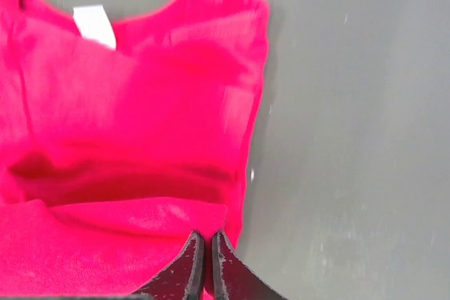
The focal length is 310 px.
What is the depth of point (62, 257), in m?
0.18
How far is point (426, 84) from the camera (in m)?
0.22
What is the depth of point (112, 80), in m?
0.23
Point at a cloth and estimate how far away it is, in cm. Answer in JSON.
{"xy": [112, 151], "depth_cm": 24.3}
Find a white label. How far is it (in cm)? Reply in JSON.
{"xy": [91, 19], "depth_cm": 22.8}
